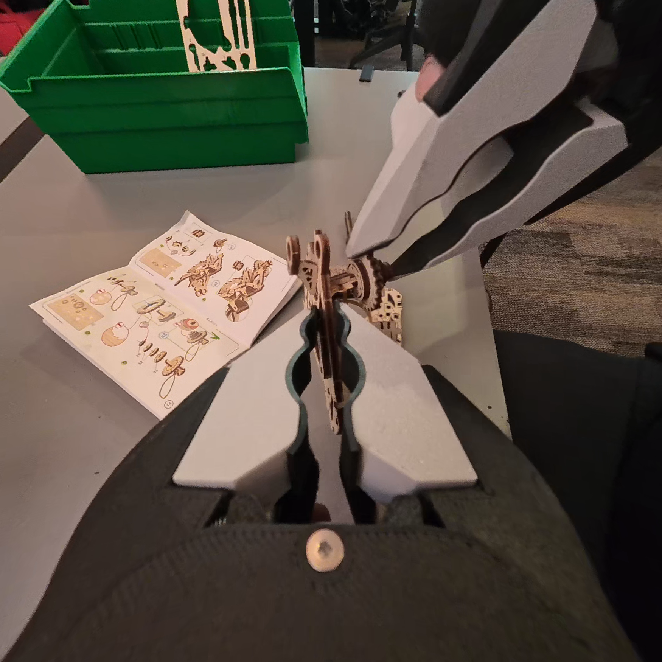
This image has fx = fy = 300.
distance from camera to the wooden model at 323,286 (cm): 14
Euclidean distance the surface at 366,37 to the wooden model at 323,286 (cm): 263
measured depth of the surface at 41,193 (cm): 36
